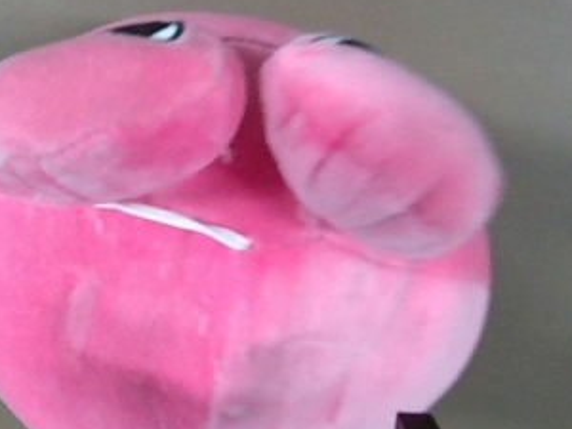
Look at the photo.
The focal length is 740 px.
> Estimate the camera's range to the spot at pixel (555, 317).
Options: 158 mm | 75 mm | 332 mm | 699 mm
332 mm
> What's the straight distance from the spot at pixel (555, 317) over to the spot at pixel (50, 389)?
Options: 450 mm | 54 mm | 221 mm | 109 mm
221 mm
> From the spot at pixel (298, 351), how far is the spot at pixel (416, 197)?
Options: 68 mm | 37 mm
68 mm
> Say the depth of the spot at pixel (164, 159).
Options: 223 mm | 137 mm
137 mm
